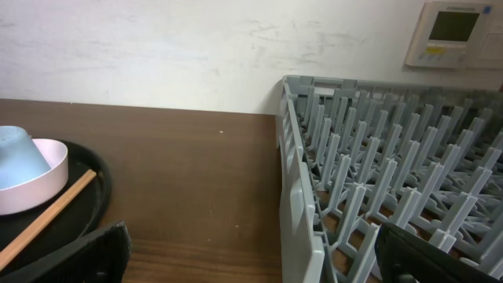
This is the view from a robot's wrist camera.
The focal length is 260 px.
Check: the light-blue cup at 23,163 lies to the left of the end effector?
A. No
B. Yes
B
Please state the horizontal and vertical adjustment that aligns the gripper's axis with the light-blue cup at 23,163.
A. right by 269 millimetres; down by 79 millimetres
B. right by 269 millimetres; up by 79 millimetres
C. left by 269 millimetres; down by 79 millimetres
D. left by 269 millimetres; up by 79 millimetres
C
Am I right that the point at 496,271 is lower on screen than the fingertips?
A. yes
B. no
A
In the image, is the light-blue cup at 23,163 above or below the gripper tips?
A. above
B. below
A
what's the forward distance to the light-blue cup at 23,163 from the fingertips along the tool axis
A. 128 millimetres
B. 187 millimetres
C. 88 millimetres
B
